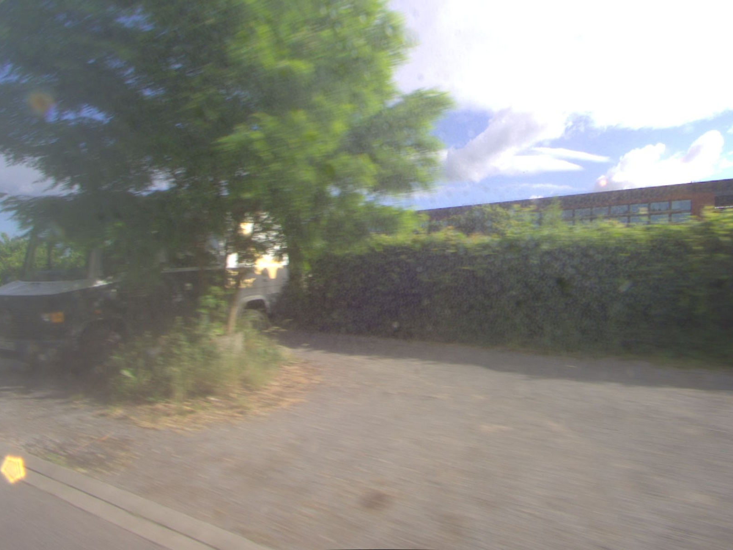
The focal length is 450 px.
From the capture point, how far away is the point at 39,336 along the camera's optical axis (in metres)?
6.26

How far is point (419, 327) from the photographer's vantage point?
378 inches

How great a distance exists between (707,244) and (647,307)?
1.32 meters

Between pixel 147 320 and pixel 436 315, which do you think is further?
pixel 436 315

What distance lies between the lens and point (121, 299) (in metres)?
7.05

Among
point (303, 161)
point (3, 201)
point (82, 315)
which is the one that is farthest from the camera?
point (82, 315)

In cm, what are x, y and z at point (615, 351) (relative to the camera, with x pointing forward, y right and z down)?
(739, 417, 123)

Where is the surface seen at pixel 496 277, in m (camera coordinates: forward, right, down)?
(9.02, 2.64, 0.05)

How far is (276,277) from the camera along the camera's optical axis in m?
10.2

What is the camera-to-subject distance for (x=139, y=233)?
5520mm

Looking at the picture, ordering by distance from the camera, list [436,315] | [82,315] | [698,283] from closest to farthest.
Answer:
1. [82,315]
2. [698,283]
3. [436,315]

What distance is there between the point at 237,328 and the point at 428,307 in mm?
5127

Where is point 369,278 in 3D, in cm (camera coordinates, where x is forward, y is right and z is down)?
(1065, 8, 9)

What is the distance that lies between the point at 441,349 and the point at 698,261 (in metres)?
4.31

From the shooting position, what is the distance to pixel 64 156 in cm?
507

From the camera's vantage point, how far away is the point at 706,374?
19.0ft

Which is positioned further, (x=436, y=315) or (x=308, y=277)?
(x=308, y=277)

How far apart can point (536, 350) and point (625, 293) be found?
72.3 inches

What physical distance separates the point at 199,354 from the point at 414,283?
5413 millimetres

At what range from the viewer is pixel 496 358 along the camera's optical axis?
701cm

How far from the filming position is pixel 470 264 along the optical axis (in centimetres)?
914

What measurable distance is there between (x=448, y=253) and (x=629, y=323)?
367cm

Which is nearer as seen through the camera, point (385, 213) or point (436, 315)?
point (385, 213)
